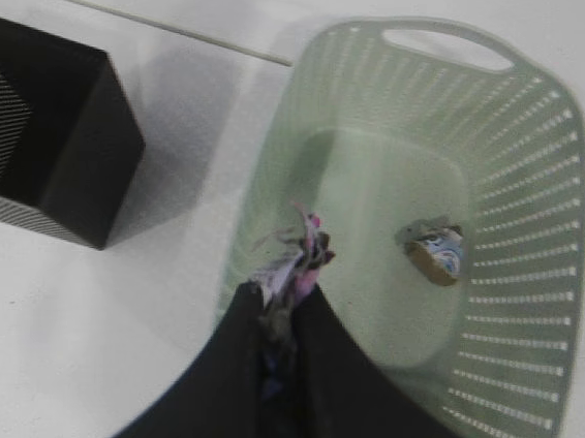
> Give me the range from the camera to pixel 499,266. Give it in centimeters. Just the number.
28.9
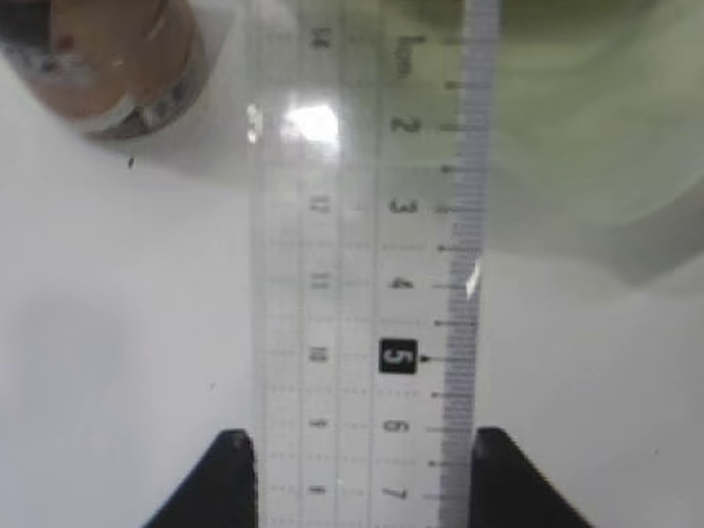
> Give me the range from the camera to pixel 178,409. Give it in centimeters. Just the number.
26.1
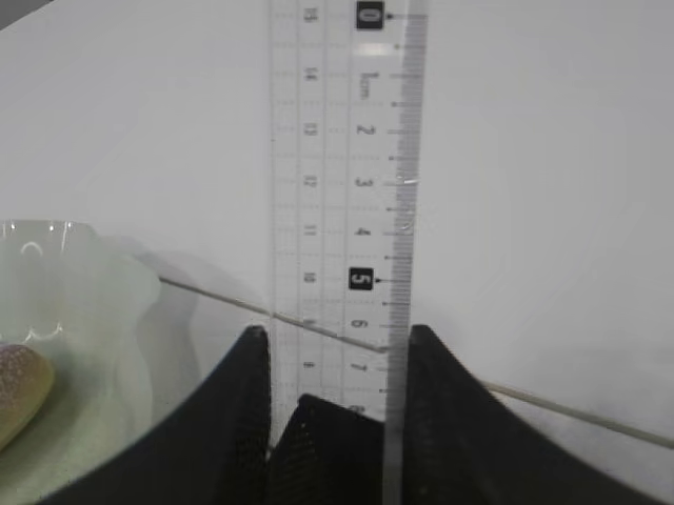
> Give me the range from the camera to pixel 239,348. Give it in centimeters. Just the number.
10.2
